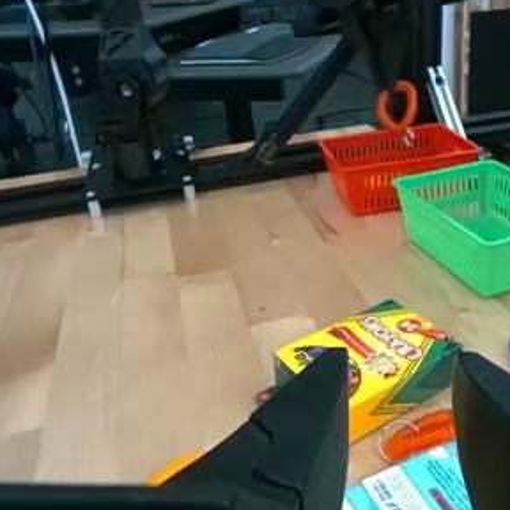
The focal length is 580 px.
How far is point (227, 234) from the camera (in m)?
0.593
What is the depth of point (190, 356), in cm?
41.9
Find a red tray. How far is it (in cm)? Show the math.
Location: (381, 167)
Edges: (333, 178), (478, 153)
Apparent span = √((478 − 333)² + (178 − 153)²) = 147 px
True span ≈ 15.6 cm
Distance = focal length × true span ÷ apparent span = 580 × 15.6 ÷ 147 = 61.6 cm
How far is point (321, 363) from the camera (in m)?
0.099
